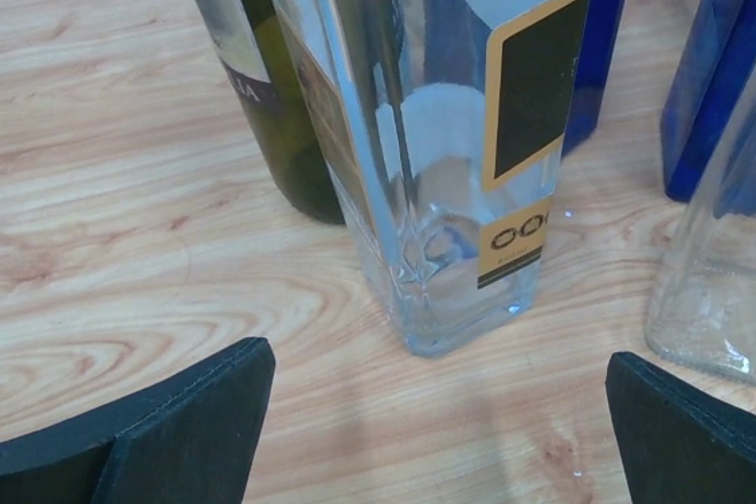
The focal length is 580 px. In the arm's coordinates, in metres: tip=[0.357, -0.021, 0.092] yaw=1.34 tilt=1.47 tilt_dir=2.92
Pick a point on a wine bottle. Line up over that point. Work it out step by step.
Wine bottle: pixel (271, 89)
Where the gripper would land: (458, 458)
Error right in the image ~ -0.062 m
Error up in the image ~ 0.108 m
Image right, in the arm's axes = (cos(yaw), sin(yaw)) = (cos(1.34), sin(1.34)) = (0.229, 0.973)
Image up, in the arm's axes = (-sin(yaw), cos(yaw)) = (-0.973, 0.229)
Move = error right * image right + error up * image up = -0.062 * (0.229, 0.973) + 0.108 * (-0.973, 0.229) = (-0.119, -0.036) m
New position = tip + move = (0.357, -0.021) + (-0.119, -0.036) = (0.238, -0.057) m
Distance to move = sqrt((-0.119)**2 + (-0.036)**2) = 0.124 m
Lined up to begin with (within 0.02 m)? 0.124 >= 0.02, so no
